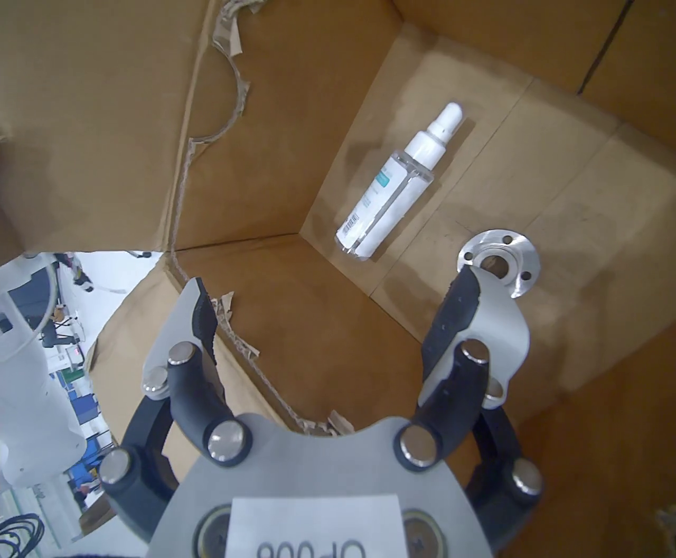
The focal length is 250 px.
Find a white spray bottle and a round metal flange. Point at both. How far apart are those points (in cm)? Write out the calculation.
White spray bottle: at (404, 177), depth ≈ 18.6 cm
Round metal flange: at (503, 252), depth ≈ 18.5 cm
Difference across the image ≈ 9.4 cm
Depth difference = 18.6 - 18.5 = 0.1 cm
Straight-line distance = √(difference across the image² + depth difference²) = √(9.4² + 0.1²) = 9.4 cm
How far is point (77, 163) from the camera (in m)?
0.126
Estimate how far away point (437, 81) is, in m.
0.192
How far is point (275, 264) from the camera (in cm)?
23.6
